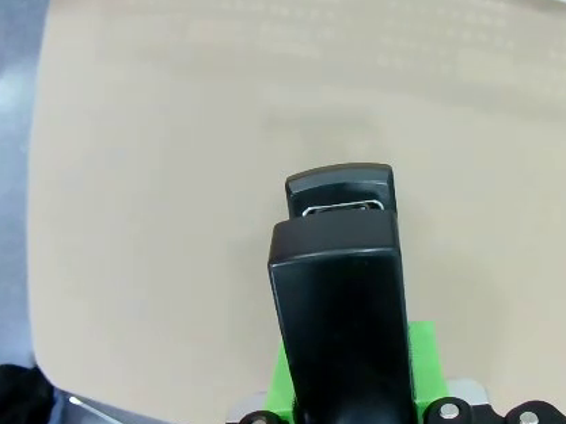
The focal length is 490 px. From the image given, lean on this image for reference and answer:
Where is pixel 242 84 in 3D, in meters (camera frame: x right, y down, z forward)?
(-0.033, -0.102, 0.383)

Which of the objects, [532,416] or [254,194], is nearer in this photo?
[532,416]

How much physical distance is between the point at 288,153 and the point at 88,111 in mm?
183

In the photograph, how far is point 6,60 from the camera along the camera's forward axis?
4.616 feet

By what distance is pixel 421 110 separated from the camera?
364 mm

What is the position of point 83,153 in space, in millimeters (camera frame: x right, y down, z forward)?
(-179, -52, 415)

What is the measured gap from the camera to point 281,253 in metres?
0.104

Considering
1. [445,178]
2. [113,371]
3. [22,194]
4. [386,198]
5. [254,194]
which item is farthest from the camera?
[22,194]

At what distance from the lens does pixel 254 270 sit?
40.8 centimetres

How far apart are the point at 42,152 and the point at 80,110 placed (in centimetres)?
5.8

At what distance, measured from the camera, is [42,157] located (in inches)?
16.66

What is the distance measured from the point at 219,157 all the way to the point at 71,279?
0.626 feet

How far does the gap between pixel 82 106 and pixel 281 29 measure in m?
0.188

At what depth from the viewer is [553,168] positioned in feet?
1.160

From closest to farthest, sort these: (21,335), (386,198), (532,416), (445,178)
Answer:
(532,416)
(386,198)
(445,178)
(21,335)

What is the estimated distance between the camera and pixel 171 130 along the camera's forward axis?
399 mm

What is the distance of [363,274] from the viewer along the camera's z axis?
101mm

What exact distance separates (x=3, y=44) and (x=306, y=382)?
67.37 inches

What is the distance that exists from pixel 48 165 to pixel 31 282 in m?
0.120

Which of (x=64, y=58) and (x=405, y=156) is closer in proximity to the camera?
(x=405, y=156)

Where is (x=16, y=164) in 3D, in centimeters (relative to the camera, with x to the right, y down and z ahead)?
(-87.6, -15.7, 145.3)

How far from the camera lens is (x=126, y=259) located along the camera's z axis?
425 mm

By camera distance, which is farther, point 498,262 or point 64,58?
point 64,58
